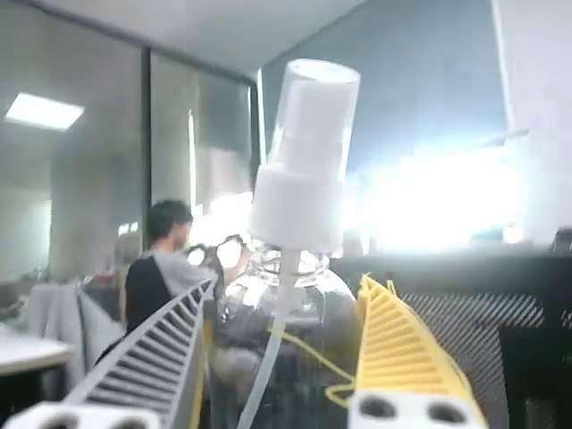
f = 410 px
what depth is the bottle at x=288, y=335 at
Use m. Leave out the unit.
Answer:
0.10
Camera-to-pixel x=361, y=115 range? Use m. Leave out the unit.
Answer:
2.41
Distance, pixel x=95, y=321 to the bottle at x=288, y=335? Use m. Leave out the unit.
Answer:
1.60
